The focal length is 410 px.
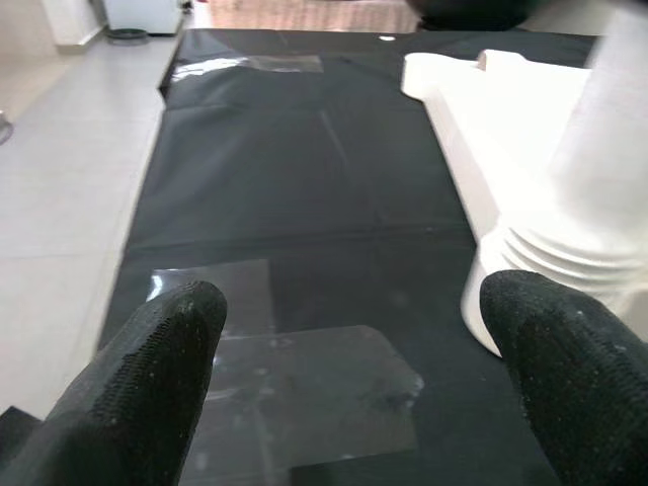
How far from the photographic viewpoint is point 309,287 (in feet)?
0.737

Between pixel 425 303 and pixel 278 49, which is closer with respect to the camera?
pixel 425 303

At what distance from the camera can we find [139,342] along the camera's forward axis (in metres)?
0.071

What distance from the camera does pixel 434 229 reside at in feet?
0.879

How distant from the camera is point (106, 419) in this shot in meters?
0.057

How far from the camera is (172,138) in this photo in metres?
0.360

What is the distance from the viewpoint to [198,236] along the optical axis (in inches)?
10.14

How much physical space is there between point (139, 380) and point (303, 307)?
15.0 centimetres

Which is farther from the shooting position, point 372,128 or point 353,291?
point 372,128

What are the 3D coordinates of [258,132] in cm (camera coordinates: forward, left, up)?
(37.4, 6.6, 10.0)

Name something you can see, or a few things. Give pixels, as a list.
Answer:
- clear plastic bag [295, 384]

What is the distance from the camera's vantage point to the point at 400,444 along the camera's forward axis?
15.8 centimetres

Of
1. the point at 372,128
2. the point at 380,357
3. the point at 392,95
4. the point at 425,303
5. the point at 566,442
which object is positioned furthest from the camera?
the point at 392,95

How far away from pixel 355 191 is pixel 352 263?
0.260 feet

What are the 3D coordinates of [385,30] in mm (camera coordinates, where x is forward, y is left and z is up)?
(980, -128, 503)

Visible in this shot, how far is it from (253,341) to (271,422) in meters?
0.042

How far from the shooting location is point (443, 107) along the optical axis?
35.8 cm

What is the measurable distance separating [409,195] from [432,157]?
6.6cm
